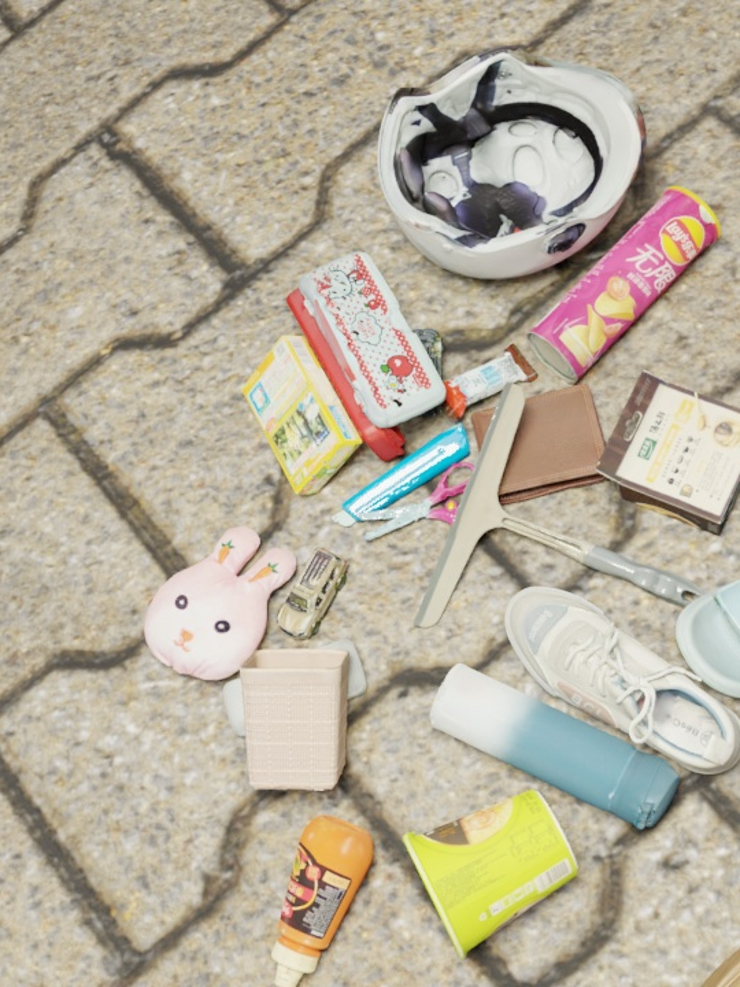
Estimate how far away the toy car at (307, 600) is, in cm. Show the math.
Edges: (334, 554), (288, 635)
Actual span across the line of sight ~ 9.0 cm
Apparent span = sqrt((334 - 288)**2 + (635 - 554)**2) = 93 px
Focal length ~ 1260 px
Depth = focal length * actual span / apparent span = 1260 * 9.0 / 93 = 121.9 cm
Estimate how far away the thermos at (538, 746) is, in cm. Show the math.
Edges: (438, 690), (670, 804)
Actual span across the line of sight ~ 22.8 cm
Apparent span = sqrt((670 - 438)**2 + (804 - 690)**2) = 258 px
Depth = focal length * actual span / apparent span = 1260 * 22.8 / 258 = 111.3 cm
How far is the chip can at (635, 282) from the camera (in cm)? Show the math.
Edges: (704, 202), (547, 362)
Actual span across the line of sight ~ 22.2 cm
Apparent span = sqrt((704 - 547)**2 + (362 - 202)**2) = 224 px
Depth = focal length * actual span / apparent span = 1260 * 22.2 / 224 = 124.9 cm
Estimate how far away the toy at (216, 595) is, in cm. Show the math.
Edges: (254, 531), (176, 672)
Actual span across the line of sight ~ 15.7 cm
Apparent span = sqrt((254 - 176)**2 + (672 - 531)**2) = 161 px
Depth = focal length * actual span / apparent span = 1260 * 15.7 / 161 = 122.9 cm
